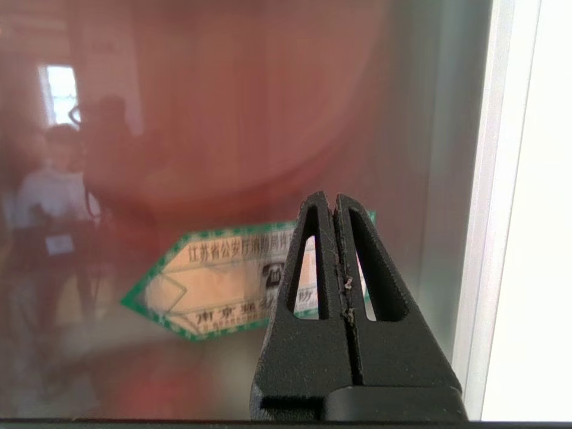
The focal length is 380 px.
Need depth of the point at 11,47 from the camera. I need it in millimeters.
approximately 285 millimeters
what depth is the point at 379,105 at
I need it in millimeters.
approximately 421 millimeters
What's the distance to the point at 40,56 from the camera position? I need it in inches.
approximately 11.5 inches
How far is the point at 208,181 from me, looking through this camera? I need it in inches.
approximately 14.3 inches
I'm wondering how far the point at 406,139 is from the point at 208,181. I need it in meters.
approximately 0.237 meters
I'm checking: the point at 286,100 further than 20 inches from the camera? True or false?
false
